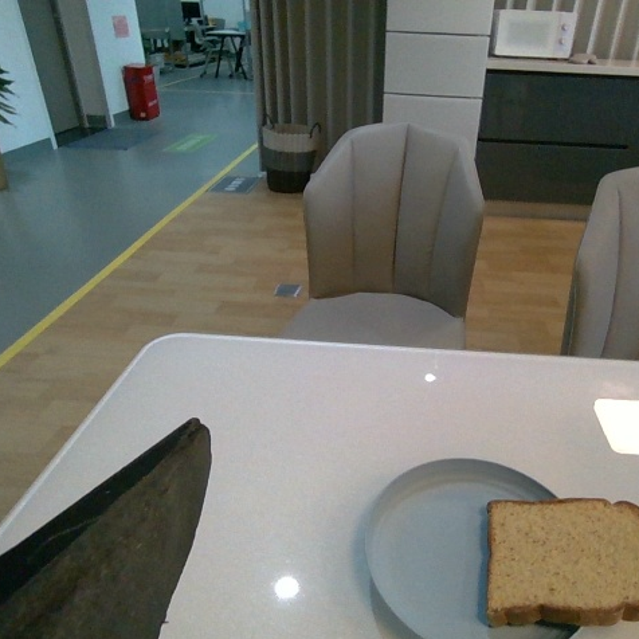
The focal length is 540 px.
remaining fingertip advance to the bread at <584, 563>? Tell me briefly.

About 21.0 centimetres along the axis.

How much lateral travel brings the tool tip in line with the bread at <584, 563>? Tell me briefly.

16.3 centimetres right, approximately.

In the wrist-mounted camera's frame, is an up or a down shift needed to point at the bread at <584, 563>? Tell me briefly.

Down.

